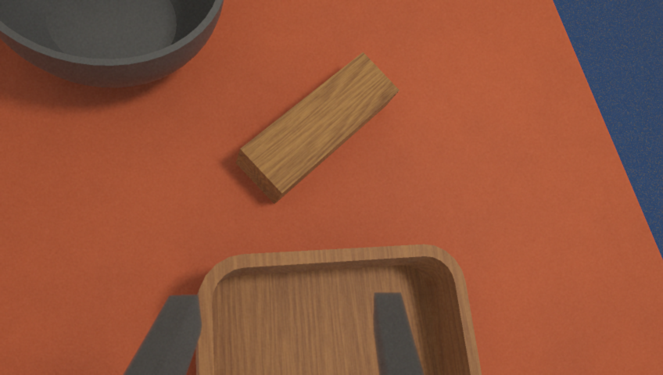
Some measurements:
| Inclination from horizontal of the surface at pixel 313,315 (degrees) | 0 |
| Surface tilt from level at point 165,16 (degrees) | 0 |
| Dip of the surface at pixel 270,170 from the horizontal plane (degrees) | 0 |
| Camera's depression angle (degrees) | 66 |
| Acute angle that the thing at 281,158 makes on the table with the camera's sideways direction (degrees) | 46 |
